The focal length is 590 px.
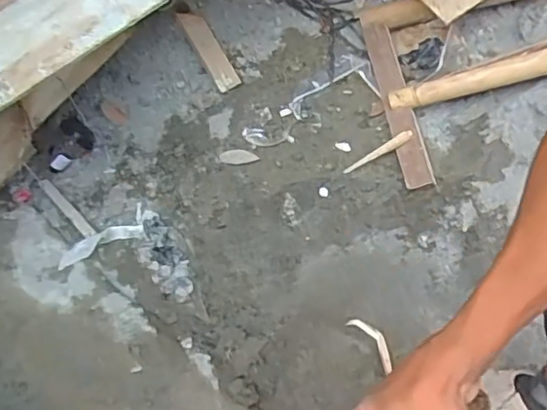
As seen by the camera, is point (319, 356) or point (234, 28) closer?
point (319, 356)

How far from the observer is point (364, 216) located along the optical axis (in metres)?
1.289

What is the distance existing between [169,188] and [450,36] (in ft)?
2.345

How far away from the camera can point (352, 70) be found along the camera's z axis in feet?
4.619

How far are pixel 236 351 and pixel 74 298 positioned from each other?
1.031 feet

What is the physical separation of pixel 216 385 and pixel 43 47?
648mm

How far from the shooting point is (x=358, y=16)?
1423 millimetres

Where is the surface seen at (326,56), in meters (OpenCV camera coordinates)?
(0.130, -0.365, 1.422)

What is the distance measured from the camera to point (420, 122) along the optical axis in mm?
1329

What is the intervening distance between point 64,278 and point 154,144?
357mm

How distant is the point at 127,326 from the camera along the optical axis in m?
1.108

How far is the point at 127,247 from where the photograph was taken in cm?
123.2

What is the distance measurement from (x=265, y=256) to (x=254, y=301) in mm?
100

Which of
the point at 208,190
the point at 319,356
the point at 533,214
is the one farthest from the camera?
the point at 208,190

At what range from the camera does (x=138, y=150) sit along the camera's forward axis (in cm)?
131.7

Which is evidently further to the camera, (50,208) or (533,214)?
(50,208)

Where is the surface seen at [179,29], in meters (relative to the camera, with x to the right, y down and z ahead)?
(-0.222, -0.414, 1.344)

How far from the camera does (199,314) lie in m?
1.183

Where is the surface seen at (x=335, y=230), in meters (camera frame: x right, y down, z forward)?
(0.130, 0.049, 1.282)

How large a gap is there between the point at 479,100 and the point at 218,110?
0.583 m

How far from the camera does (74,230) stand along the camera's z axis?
1216 millimetres

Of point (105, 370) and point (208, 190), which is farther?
point (208, 190)

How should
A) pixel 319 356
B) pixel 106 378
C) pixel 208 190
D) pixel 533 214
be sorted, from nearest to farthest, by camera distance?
pixel 533 214
pixel 106 378
pixel 319 356
pixel 208 190
